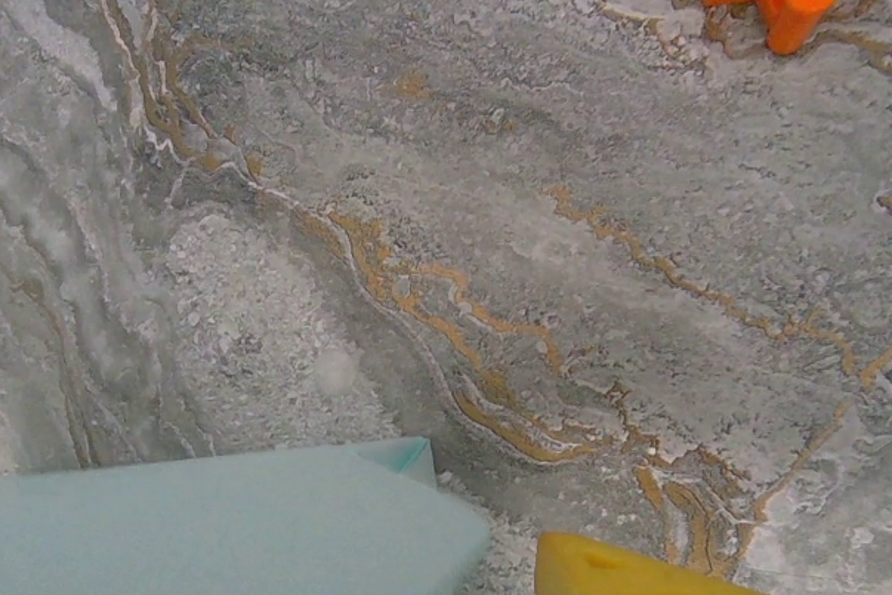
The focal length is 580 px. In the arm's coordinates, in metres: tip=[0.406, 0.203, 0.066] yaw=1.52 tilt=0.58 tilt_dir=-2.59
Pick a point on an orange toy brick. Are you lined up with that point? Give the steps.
Orange toy brick: pixel (792, 12)
Going straight down, the gripper lands at: (495, 496)
Error right in the image ≈ 0.059 m
Error up in the image ≈ 0.094 m
Image right, in the arm's axes = (cos(yaw), sin(yaw)) = (cos(1.52), sin(1.52)) = (0.051, 0.999)
Image up, in the arm's axes = (-sin(yaw), cos(yaw)) = (-0.999, 0.051)
Move = error right × image right + error up × image up = 0.059 × (0.051, 0.999) + 0.094 × (-0.999, 0.051) = (-0.091, 0.064) m
Target = tip + move = (0.406, 0.203) + (-0.091, 0.064) = (0.315, 0.267) m
Distance to move = √((-0.091)² + 0.064²) = 0.111 m
Lined up (within 0.02 m)? 0.111 ≥ 0.02, so no
